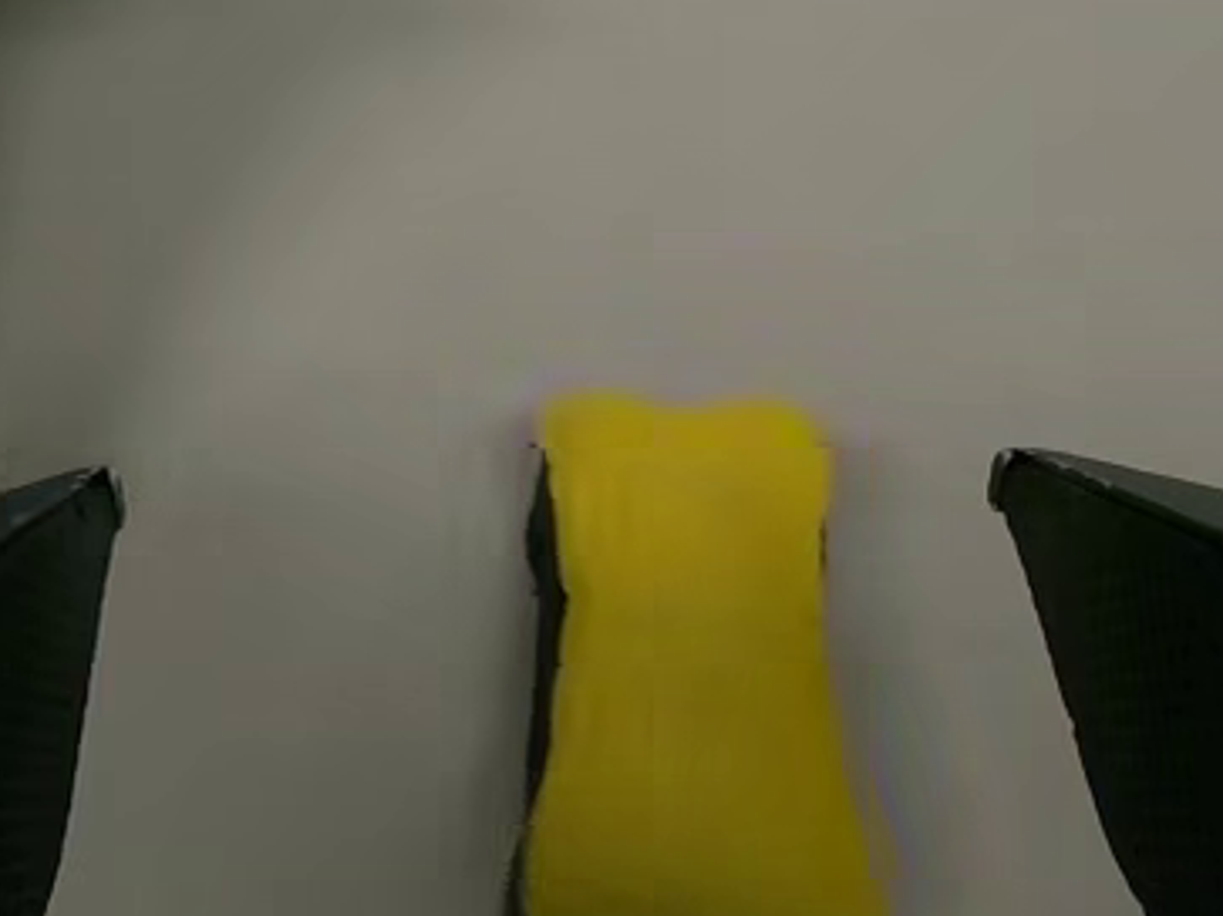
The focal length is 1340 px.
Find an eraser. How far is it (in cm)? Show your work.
Position in the image: (682, 702)
Endpoints: (535, 703), (841, 717)
Span in the image = √((841 - 535)² + (717 - 703)²) = 306 px
Real span ≈ 3.4 cm
Distance from the camera = focal length · real span / span in the image = 1340 · 3.4 / 306 = 14.9 cm
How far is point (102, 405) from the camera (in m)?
0.179
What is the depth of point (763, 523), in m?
0.158
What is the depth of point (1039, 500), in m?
0.098
